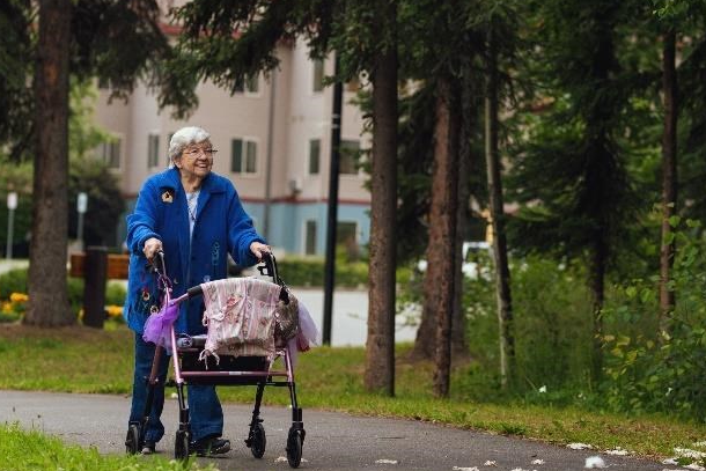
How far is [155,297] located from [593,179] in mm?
11432

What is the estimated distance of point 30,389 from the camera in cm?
1877

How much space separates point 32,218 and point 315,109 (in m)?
39.4

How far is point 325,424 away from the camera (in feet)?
43.2

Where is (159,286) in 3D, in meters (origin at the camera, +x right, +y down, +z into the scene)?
(-1.11, 0.29, 10.11)

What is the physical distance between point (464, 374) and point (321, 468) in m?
11.5

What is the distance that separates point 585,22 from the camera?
18523mm

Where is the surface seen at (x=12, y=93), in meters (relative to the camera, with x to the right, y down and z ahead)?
(-5.01, -2.09, 25.93)

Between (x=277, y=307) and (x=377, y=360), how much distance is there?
9066mm

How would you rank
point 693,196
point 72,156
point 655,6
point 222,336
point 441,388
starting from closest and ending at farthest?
point 222,336, point 655,6, point 441,388, point 693,196, point 72,156

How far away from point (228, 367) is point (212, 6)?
27.5 feet

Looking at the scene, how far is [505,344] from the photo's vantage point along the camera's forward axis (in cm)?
1909

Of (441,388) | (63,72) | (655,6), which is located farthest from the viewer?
(63,72)

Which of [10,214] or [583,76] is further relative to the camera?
[10,214]

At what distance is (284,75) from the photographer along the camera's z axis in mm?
66785

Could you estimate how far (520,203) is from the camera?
21.7 meters

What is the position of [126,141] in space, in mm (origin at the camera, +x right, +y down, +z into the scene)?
(-9152, -3791, 71289)

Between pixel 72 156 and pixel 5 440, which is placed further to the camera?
pixel 72 156

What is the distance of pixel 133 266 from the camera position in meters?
10.2

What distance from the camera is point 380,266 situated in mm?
18465

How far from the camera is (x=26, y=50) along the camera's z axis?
2525 cm

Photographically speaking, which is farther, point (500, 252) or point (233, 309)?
point (500, 252)

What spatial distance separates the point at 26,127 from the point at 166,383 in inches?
696
